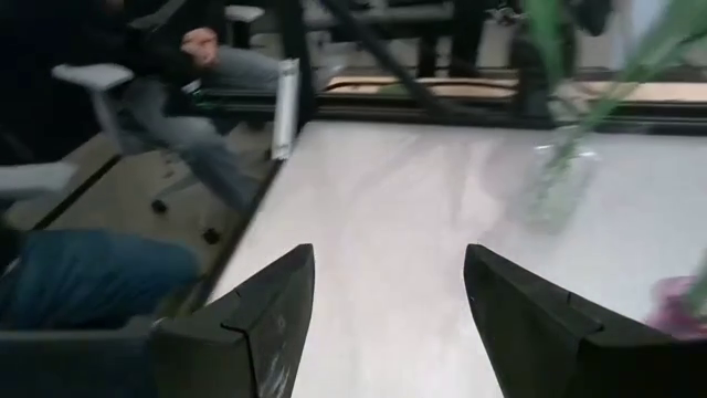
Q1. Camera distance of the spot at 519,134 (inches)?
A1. Roughly 21.1 inches.

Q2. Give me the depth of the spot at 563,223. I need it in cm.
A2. 39.7 centimeters, roughly.

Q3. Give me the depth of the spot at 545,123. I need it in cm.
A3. Maybe 53.1 centimeters.

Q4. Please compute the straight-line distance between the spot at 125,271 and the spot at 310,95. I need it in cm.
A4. 48.1 centimeters

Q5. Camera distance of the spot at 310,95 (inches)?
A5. It's about 22.5 inches away.

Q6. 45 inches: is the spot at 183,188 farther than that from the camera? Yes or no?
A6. yes

